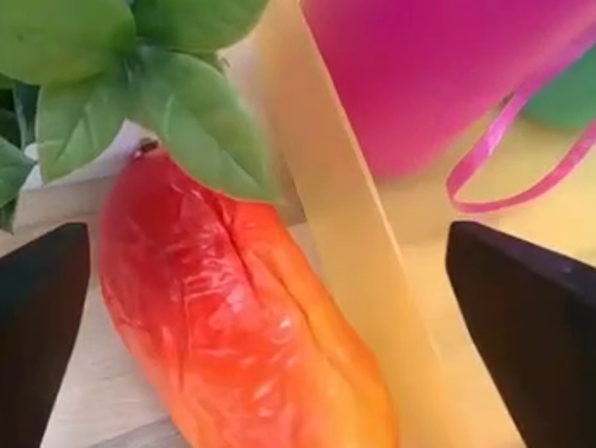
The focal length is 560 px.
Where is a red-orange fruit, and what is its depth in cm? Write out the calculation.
Pixel: (232, 324)
Opposite edges: (148, 382), (313, 271)
Apparent size = √((313 - 148)² + (382 - 271)²) = 199 px
True size ≈ 5.0 cm
Depth = focal length × true size / apparent size = 560 × 5.0 / 199 = 14.1 cm
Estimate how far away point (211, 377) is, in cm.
12.8
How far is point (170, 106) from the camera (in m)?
0.079
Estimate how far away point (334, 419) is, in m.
0.126
